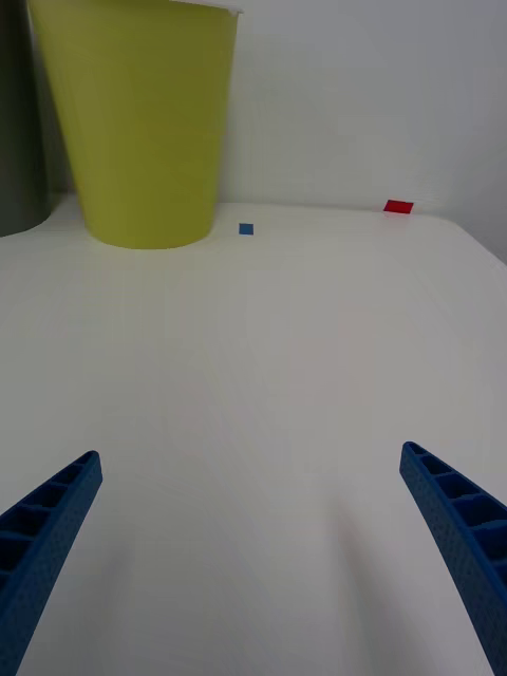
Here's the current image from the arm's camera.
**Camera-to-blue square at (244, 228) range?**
21.6 in

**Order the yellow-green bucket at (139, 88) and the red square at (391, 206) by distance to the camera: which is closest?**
The yellow-green bucket

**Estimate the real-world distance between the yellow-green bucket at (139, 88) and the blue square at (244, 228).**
8.6 in

